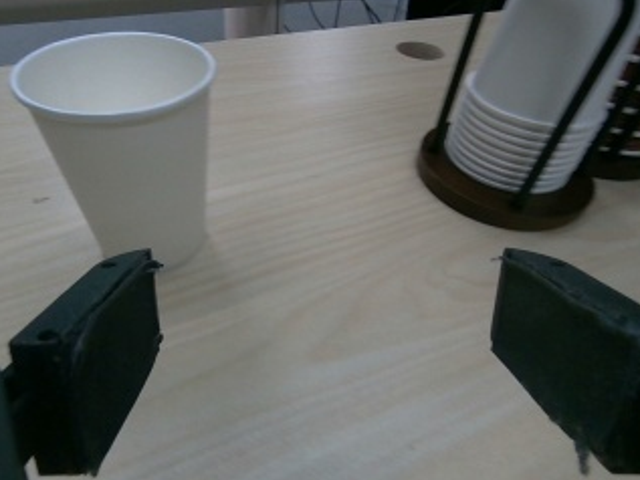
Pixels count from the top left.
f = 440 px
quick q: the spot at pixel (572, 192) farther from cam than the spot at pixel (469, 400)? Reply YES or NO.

YES.

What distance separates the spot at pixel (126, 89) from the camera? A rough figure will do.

20cm.

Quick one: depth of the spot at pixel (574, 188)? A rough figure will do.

27cm.

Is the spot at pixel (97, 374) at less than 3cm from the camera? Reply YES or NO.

NO.

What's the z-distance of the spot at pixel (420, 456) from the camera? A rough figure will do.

16cm.

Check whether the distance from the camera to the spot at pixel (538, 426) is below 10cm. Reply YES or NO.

NO.

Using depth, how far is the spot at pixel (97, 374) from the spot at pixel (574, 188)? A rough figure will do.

28cm.

